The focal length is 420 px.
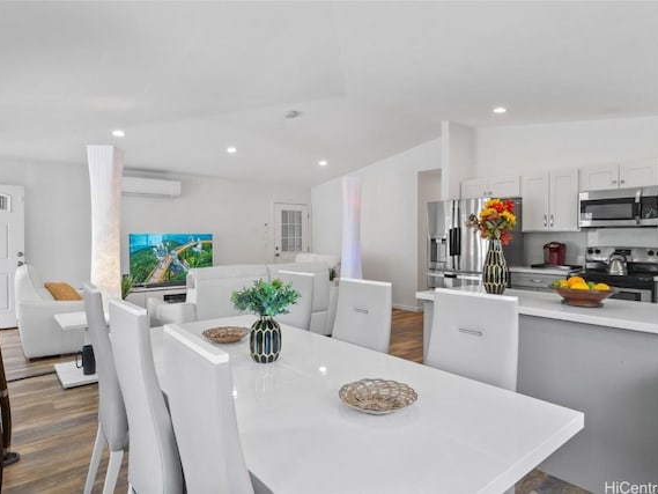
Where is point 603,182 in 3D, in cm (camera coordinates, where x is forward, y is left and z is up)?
(417, -273, 65)

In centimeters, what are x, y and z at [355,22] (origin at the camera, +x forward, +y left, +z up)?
(292, -19, 156)

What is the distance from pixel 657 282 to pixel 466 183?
7.64ft

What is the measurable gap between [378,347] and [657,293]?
282 centimetres

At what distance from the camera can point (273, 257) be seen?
838 cm

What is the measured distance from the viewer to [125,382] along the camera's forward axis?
1390 mm

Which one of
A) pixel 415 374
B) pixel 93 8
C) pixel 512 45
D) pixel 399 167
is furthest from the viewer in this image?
pixel 399 167

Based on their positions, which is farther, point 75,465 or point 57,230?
point 57,230

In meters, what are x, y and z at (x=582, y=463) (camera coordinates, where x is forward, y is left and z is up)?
(2.09, -1.26, -1.08)

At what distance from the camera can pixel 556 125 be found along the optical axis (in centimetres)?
483

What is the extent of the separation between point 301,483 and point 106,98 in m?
4.11

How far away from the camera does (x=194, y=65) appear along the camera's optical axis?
3435mm

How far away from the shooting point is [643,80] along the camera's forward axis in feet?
10.5

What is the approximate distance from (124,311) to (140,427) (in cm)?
38

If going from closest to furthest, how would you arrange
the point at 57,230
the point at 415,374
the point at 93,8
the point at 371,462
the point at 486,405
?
the point at 371,462
the point at 486,405
the point at 415,374
the point at 93,8
the point at 57,230

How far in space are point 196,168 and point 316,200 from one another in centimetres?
273

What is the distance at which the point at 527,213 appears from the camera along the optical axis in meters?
4.78

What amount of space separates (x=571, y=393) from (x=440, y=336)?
32.5 inches

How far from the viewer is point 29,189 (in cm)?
588

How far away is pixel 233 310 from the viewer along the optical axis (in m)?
4.21

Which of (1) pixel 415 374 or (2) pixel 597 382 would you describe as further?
(2) pixel 597 382

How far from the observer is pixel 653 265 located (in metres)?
4.03

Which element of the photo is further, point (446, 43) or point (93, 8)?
point (446, 43)
